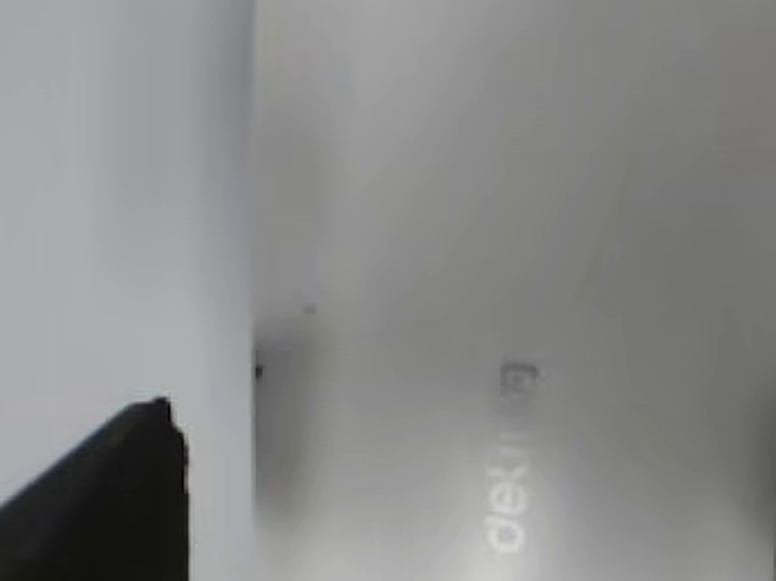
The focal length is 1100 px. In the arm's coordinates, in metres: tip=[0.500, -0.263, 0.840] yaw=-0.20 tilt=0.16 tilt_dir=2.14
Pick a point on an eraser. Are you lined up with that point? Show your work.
Eraser: pixel (537, 348)
Going straight down, the gripper lands at: (496, 458)
Gap right in the picture ~ 0.003 m
Gap up in the picture ~ 0.013 m
Picture right, in the arm's axes = (cos(yaw), sin(yaw)) = (cos(-0.20), sin(-0.20)) = (0.980, -0.199)
Picture up, in the arm's axes = (-sin(yaw), cos(yaw)) = (0.199, 0.980)
Move = gap right * picture right + gap up * picture up = 0.003 * (0.980, -0.199) + 0.013 * (0.199, 0.980) = (0.006, 0.012) m
New position = tip + move = (0.500, -0.263) + (0.006, 0.012) = (0.506, -0.251) m
Distance to move = sqrt(0.006**2 + 0.012**2) = 0.013 m
Lined up (within 0.02 m)? 0.013 < 0.02, so yes
